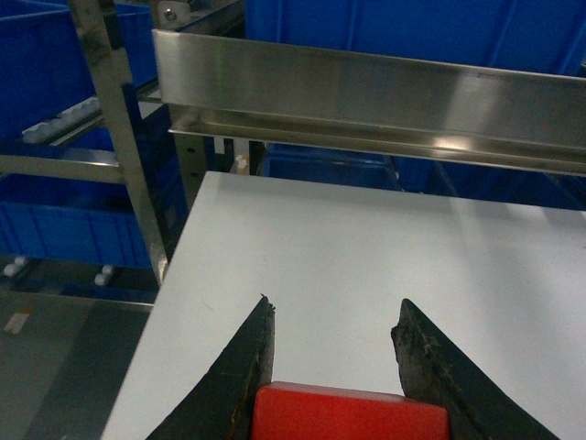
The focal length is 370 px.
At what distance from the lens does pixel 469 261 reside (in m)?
0.42

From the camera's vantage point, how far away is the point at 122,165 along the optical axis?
570mm

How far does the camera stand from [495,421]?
0.06m

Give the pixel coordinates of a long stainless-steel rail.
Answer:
(385,96)

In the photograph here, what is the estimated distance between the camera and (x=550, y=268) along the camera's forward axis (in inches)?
16.51

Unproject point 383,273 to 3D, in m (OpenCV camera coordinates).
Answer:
(0.088, 0.047, 0.395)

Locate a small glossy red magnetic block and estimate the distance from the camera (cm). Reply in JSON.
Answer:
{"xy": [350, 414], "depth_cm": 6.2}

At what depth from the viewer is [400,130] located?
0.41 m

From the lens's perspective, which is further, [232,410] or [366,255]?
[366,255]

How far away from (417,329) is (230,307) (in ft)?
0.94

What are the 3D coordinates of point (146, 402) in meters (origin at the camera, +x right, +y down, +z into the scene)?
(-0.121, 0.136, 0.289)

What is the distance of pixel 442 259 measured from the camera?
0.41 meters

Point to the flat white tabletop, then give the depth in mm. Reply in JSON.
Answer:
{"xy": [366, 247], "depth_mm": 417}

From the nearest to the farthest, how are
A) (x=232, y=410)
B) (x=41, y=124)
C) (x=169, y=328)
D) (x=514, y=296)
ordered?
(x=232, y=410) → (x=169, y=328) → (x=514, y=296) → (x=41, y=124)

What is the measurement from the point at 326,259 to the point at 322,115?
0.495 ft

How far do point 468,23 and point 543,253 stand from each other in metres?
0.27

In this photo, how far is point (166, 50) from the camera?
34.7 centimetres

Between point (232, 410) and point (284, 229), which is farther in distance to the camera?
point (284, 229)

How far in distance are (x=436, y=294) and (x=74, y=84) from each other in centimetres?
79.1

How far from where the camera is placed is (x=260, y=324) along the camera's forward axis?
8.4 centimetres
